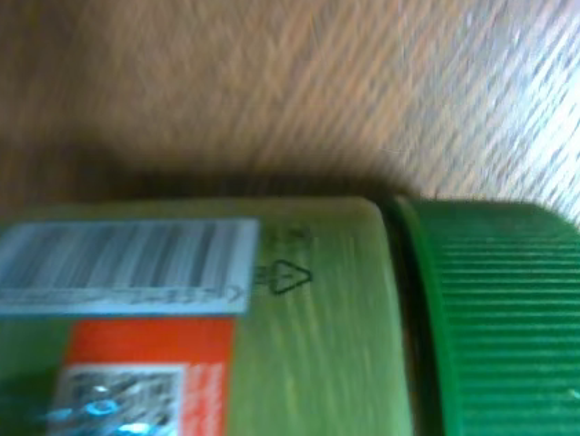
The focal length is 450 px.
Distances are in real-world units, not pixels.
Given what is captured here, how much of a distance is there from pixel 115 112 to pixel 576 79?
0.09m

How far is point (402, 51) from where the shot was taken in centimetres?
8.7

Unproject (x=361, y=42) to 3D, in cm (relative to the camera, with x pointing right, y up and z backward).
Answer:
(1.4, 3.4, -8.7)

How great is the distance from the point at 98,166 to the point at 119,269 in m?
0.04

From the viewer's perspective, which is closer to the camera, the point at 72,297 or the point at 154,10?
the point at 72,297

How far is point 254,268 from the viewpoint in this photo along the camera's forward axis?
66mm

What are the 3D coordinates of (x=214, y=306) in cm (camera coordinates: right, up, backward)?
(-1.0, -1.2, -6.1)

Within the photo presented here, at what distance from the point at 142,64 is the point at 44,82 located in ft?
0.07

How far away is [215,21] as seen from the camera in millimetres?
87

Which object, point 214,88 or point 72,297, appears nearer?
point 72,297

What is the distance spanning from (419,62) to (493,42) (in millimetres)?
15

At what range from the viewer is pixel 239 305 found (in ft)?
0.20

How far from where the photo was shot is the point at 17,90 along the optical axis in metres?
0.09

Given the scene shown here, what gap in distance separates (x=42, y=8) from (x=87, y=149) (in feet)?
0.09

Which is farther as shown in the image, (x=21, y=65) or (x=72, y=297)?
(x=21, y=65)

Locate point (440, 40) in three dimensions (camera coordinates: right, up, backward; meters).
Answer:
(0.029, 0.035, -0.086)

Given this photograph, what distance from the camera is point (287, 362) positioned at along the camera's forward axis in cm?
5.6

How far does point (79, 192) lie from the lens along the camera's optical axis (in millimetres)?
99

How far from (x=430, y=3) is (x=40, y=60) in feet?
0.26

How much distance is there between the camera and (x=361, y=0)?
3.34 inches

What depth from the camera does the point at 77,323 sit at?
0.197ft
